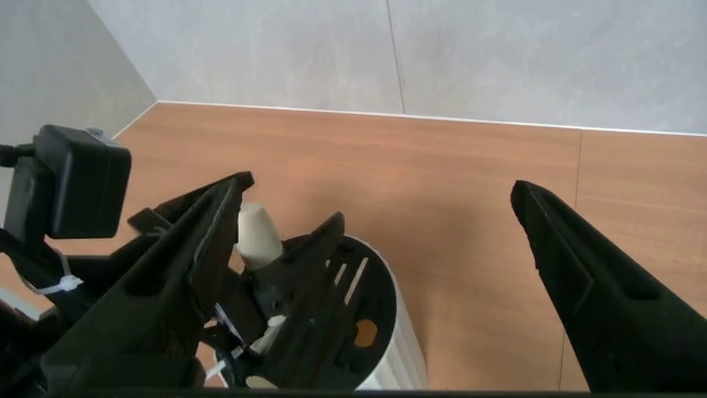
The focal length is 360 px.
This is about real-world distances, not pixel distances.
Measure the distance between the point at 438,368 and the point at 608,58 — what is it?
1.489 feet

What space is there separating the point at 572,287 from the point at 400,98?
61.4 cm

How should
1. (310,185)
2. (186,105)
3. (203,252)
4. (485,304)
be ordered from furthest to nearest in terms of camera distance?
(186,105) > (310,185) > (485,304) > (203,252)

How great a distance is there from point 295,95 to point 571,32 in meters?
0.51

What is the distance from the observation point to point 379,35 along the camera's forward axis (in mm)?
593

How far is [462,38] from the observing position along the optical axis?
53.8 centimetres

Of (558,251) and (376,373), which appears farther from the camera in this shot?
(376,373)

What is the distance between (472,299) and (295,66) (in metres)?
0.54

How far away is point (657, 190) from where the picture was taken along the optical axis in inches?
19.46

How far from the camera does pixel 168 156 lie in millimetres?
871

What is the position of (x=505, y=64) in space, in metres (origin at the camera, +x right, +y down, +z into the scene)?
(0.229, -0.198, 0.540)

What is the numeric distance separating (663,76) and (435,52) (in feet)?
0.98

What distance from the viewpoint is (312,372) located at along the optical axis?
0.774ft

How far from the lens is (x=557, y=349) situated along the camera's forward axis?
0.39 meters

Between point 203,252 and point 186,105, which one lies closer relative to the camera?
point 203,252

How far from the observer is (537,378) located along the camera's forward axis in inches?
14.80

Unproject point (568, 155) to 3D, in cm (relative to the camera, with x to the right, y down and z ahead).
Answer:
(32.7, -6.3, 54.7)

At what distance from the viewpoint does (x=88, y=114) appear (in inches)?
35.23

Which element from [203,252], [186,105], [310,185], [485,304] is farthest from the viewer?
[186,105]

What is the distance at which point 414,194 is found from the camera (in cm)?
60.3

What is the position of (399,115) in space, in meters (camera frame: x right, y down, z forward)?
(0.090, -0.158, 0.700)

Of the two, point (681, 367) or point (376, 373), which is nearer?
point (681, 367)

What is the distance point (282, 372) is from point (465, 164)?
1.537 feet
